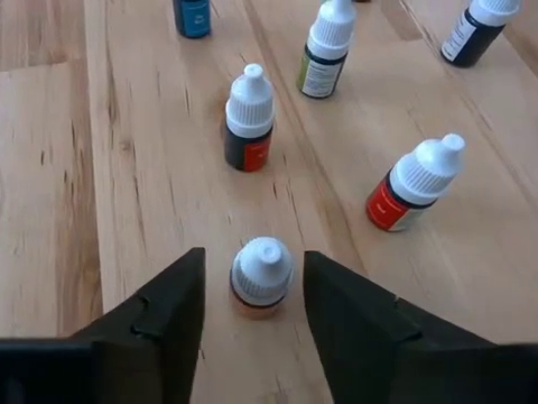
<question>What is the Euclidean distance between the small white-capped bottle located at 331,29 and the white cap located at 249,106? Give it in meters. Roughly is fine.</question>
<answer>approximately 0.05 m</answer>
